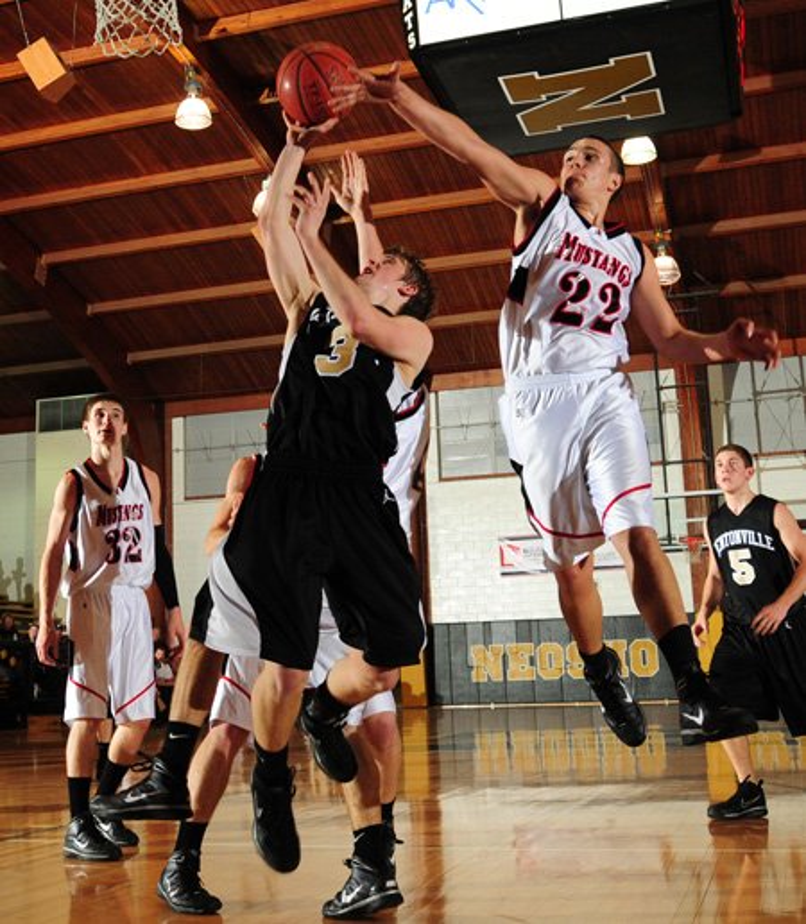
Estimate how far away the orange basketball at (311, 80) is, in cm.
404.3
